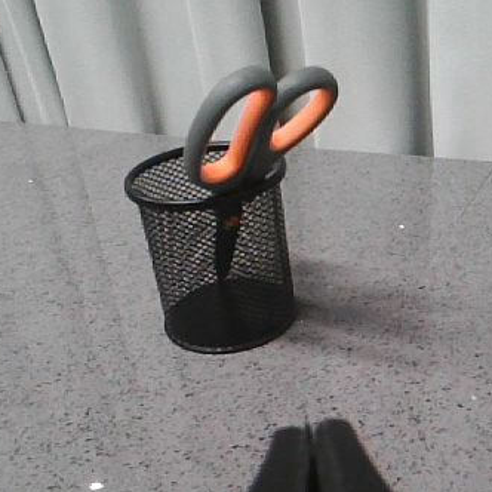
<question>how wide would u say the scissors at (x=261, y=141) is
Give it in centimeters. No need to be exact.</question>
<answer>8 cm</answer>
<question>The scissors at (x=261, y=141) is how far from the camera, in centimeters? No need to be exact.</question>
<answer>34 cm</answer>
